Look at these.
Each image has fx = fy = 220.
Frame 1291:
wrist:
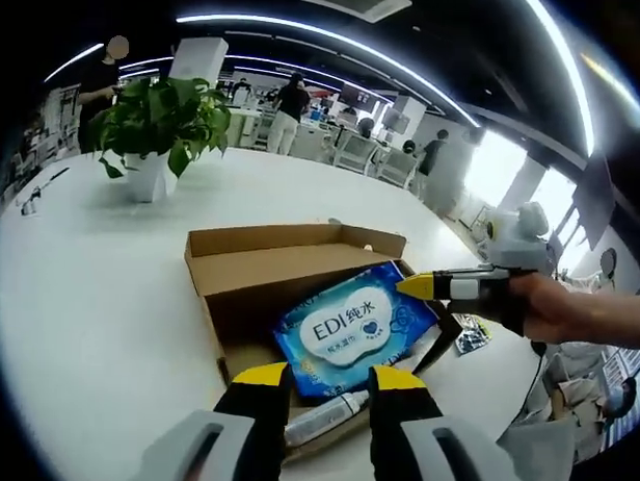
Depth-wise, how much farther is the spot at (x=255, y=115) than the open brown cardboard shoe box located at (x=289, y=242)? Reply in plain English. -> That's about 2.18 meters.
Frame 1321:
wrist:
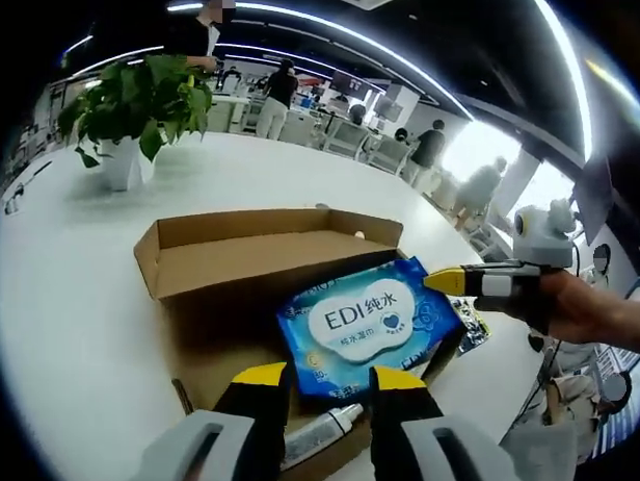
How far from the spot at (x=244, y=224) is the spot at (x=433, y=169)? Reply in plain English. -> Around 3.94 meters, point to point.
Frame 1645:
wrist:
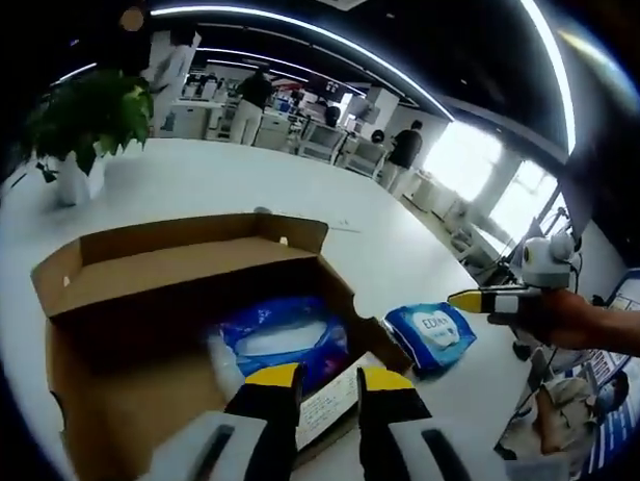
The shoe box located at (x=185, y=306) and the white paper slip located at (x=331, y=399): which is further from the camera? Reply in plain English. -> The more distant is the shoe box.
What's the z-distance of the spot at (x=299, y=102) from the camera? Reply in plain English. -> About 4.93 meters from the camera.
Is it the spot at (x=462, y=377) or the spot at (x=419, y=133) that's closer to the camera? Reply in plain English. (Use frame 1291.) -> Should be the spot at (x=462, y=377).
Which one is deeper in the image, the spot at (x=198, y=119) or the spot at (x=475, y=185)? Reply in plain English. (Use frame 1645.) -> It would be the spot at (x=475, y=185).
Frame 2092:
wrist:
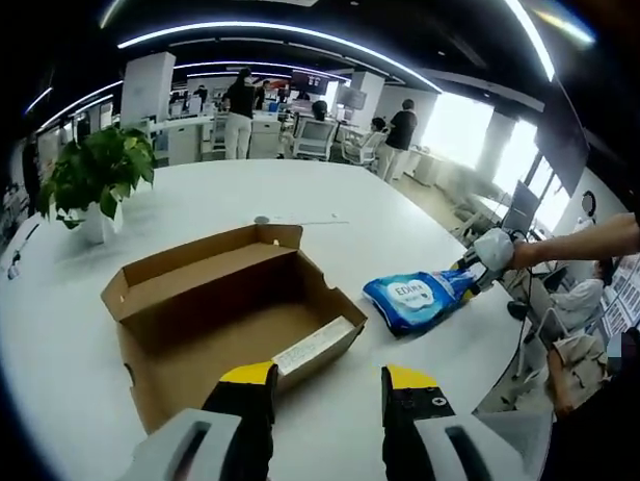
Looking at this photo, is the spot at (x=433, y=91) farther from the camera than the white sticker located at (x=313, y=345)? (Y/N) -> Y
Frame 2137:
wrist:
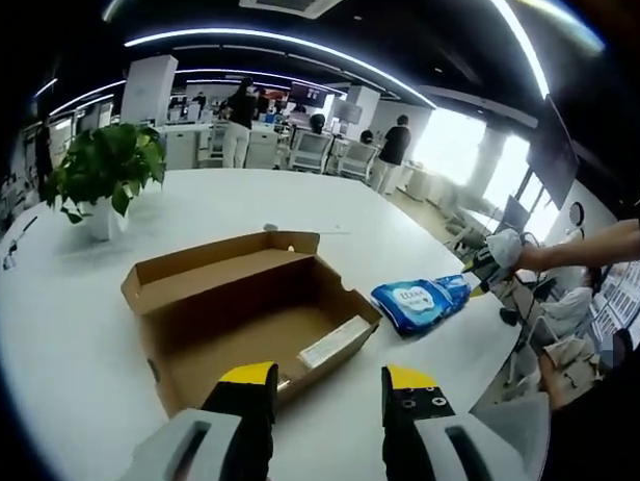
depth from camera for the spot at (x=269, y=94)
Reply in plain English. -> The depth is 5.04 meters.
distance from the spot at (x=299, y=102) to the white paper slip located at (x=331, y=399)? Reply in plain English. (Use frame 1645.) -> The distance is about 6.13 meters.
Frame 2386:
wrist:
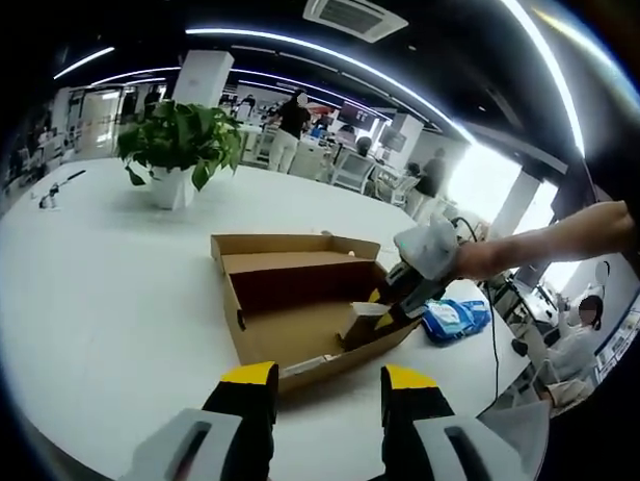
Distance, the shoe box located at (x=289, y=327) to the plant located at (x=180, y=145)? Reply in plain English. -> Around 0.45 meters, point to point.
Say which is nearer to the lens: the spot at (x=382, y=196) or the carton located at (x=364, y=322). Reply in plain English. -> The carton located at (x=364, y=322).
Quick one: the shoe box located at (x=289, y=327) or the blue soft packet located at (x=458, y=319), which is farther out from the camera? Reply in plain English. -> the blue soft packet
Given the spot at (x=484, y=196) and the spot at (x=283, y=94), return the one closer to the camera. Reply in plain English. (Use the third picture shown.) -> Pretty sure it's the spot at (x=484, y=196).
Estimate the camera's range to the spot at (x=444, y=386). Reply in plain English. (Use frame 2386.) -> Its depth is about 0.30 meters.
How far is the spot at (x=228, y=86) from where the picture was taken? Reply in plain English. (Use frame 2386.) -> Close to 4.71 meters.
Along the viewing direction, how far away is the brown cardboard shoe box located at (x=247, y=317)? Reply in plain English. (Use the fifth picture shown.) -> 0.32 meters.
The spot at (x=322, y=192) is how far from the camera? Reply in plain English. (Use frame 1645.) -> I'd say 0.68 meters.
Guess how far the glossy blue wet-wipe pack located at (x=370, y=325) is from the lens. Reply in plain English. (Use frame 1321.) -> The depth is 0.19 meters.
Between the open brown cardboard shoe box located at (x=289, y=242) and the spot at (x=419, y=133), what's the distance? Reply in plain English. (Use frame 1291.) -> Roughly 6.04 meters.
